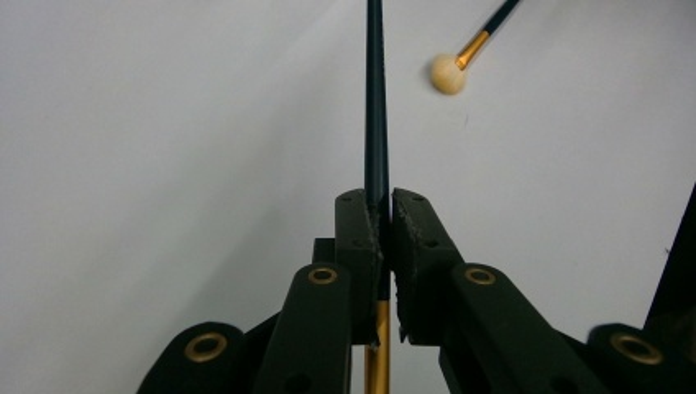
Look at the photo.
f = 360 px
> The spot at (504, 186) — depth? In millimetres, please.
211 millimetres.
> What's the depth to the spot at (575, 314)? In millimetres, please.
192 millimetres.
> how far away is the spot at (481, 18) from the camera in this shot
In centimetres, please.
24.6 centimetres.
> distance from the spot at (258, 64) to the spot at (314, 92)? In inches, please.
1.6 inches.
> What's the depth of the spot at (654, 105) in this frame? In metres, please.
0.235 metres.
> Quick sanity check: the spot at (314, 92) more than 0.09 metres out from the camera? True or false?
True.
